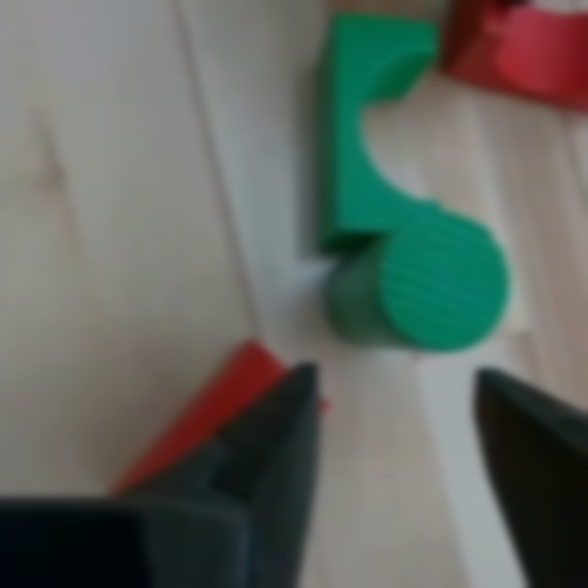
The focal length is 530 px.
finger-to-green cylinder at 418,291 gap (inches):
0.8
